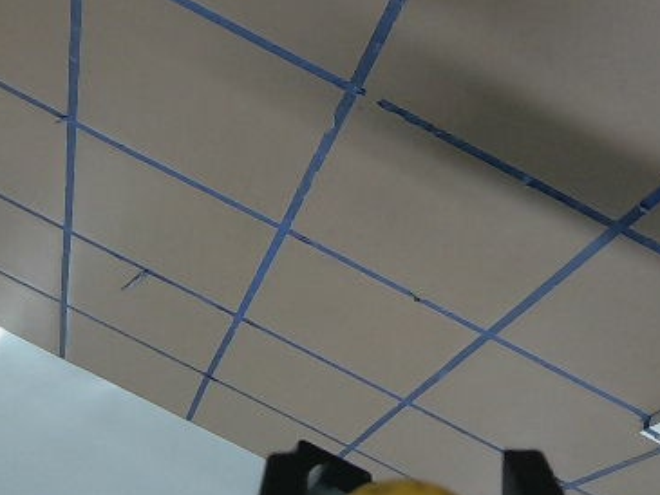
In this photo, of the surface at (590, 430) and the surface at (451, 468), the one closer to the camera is the surface at (590, 430).
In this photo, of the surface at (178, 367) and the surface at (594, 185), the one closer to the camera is the surface at (594, 185).
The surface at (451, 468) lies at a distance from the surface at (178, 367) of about 43.2 cm.
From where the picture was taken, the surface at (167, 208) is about 91.4 cm away.
